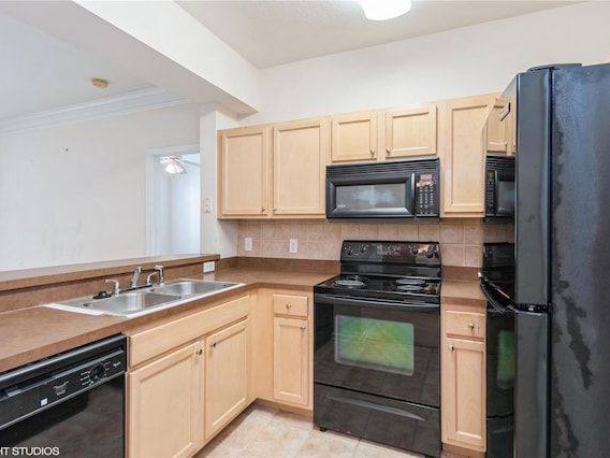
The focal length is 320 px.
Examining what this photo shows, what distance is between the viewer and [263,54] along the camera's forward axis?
2608 millimetres

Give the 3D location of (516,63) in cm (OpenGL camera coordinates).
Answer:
(140, 109, -207)

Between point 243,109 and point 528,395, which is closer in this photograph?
point 528,395

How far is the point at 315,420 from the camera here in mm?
2001

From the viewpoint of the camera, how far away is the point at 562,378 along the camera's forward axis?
1078 mm

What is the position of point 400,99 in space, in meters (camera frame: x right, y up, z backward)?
(0.71, 0.97, -2.37)

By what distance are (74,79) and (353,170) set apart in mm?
2869

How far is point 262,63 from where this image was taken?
2.76m

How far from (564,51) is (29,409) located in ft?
10.3

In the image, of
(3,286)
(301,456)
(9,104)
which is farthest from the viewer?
(9,104)

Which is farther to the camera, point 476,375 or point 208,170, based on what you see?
point 208,170

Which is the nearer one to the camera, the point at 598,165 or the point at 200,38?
the point at 598,165

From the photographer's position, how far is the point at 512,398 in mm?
1184

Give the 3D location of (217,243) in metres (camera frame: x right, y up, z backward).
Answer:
(-0.74, -0.12, -2.75)

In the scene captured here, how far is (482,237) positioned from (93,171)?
4.07 meters

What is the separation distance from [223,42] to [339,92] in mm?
951

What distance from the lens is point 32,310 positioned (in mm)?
1476

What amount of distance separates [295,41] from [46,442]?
2.61m

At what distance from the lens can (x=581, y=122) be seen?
41.3 inches

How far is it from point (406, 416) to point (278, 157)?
192 cm

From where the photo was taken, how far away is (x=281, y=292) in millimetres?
2136

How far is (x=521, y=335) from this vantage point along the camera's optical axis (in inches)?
44.2

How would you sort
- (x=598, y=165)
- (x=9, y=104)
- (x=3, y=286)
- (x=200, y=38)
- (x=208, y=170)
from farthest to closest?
1. (x=9, y=104)
2. (x=208, y=170)
3. (x=200, y=38)
4. (x=3, y=286)
5. (x=598, y=165)
